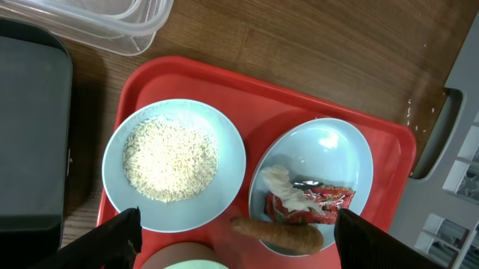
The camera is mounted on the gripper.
**Which way should you move, and how far in each direction, so you point directly at the carrot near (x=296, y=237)? No need to be exact.**
67 mm to the right, 159 mm down.

**Is the red snack wrapper positioned to the left or right of the gripper in this frame?**
Right.

**What distance is the red snack wrapper from the camera at? No need to be exact.**
About 322 mm.

**After going 80 mm forward, am I still short of the carrot?**
Yes.

